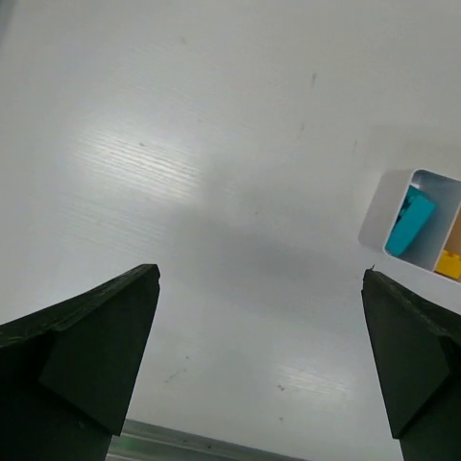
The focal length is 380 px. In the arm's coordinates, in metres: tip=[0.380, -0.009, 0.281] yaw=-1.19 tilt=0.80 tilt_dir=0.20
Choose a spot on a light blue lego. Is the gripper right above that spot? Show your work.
Light blue lego: pixel (418, 206)
Going straight down, the gripper lands at: (223, 223)
Error right in the image ≈ 0.183 m
Error up in the image ≈ 0.022 m
Image right, in the arm's axes = (cos(yaw), sin(yaw)) = (cos(-1.19), sin(-1.19)) = (0.372, -0.928)
Image up, in the arm's axes = (-sin(yaw), cos(yaw)) = (0.928, 0.372)
Move = error right × image right + error up × image up = 0.183 × (0.372, -0.928) + 0.022 × (0.928, 0.372) = (0.088, -0.162) m
New position = tip + move = (0.380, -0.009) + (0.088, -0.162) = (0.468, -0.171) m
Distance to move = √(0.088² + (-0.162)²) = 0.184 m
Lined up (within 0.02 m)? 0.184 ≥ 0.02, so no
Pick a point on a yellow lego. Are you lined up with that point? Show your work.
Yellow lego: pixel (449, 266)
Going straight down, the gripper lands at: (223, 223)
Error right in the image ≈ 0.232 m
Error up in the image ≈ -0.040 m
Image right, in the arm's axes = (cos(yaw), sin(yaw)) = (cos(-1.19), sin(-1.19)) = (0.372, -0.928)
Image up, in the arm's axes = (-sin(yaw), cos(yaw)) = (0.928, 0.372)
Move = error right × image right + error up × image up = 0.232 × (0.372, -0.928) + (-0.040) × (0.928, 0.372) = (0.049, -0.230) m
New position = tip + move = (0.380, -0.009) + (0.049, -0.230) = (0.429, -0.239) m
Distance to move = √(0.049² + (-0.230)²) = 0.235 m
Lined up (within 0.02 m)? 0.235 ≥ 0.02, so no
